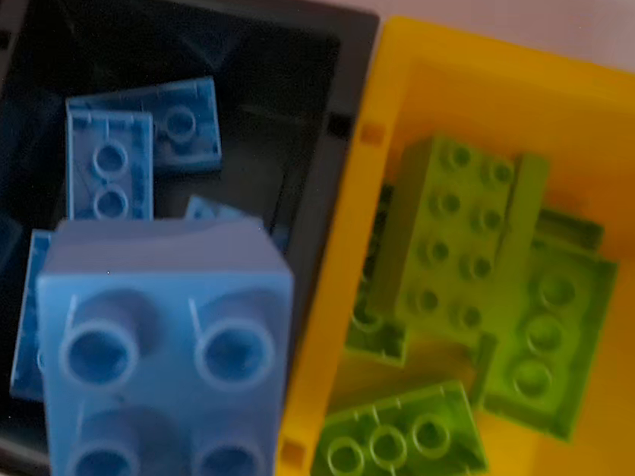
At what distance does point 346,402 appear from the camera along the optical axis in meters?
0.21

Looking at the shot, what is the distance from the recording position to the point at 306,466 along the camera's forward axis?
0.480ft

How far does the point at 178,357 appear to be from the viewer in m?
0.07

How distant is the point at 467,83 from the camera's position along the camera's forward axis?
0.562 feet

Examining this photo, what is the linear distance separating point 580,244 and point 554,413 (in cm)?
5.8

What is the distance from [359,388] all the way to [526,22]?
0.16 m

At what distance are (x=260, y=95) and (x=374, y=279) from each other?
83 mm

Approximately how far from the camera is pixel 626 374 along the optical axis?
0.21 m

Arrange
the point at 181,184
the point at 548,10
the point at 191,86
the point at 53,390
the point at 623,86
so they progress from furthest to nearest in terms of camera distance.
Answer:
the point at 548,10
the point at 181,184
the point at 191,86
the point at 623,86
the point at 53,390

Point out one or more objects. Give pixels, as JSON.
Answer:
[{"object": "blue brick", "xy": [165, 402]}]

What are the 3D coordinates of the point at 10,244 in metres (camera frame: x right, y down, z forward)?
(-0.117, 0.003, 0.171)

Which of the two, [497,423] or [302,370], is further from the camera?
[497,423]

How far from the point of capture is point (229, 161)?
0.23 metres

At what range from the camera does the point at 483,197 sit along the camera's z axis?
0.20 metres

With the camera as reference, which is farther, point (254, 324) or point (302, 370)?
point (302, 370)

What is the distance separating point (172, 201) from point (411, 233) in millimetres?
99

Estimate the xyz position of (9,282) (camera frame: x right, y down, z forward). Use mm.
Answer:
(-121, 17, 176)

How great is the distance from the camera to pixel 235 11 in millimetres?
160
